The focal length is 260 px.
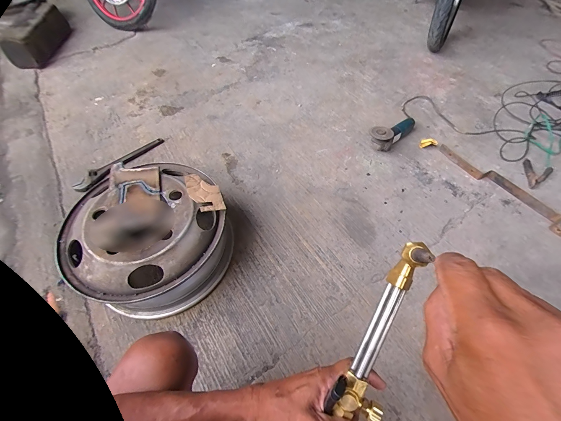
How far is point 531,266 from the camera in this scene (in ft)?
2.754

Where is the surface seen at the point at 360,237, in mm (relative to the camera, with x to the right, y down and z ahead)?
(272, 91, 899)

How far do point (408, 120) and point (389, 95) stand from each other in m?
0.317

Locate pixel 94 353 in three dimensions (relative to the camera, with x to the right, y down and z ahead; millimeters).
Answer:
(-496, 383, 706)

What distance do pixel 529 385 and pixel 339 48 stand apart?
79.91 inches

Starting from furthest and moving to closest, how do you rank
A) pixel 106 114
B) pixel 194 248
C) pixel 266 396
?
pixel 106 114, pixel 194 248, pixel 266 396

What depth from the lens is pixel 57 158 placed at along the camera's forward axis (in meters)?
1.148

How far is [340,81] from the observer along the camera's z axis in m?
1.484

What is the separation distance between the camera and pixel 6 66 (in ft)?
5.414

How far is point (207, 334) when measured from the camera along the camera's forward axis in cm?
72.6

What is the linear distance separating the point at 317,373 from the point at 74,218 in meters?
0.762

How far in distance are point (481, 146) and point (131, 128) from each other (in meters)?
1.600

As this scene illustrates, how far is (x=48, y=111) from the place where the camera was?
53.17 inches

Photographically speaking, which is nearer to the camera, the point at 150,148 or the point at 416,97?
the point at 150,148

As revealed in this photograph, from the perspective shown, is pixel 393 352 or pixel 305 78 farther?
pixel 305 78

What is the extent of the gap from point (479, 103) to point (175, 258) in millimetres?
1618

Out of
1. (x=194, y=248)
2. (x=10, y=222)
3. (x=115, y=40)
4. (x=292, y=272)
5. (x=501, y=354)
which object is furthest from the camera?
(x=115, y=40)

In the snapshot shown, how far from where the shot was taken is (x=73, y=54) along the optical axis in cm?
178.0

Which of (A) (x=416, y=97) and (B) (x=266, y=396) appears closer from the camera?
(B) (x=266, y=396)

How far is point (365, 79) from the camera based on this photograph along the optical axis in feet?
4.989

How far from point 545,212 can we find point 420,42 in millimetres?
1441

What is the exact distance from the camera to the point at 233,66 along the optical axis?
161.4cm

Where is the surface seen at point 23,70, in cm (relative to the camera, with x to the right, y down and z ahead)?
(-154.9, -84.4, 159.0)
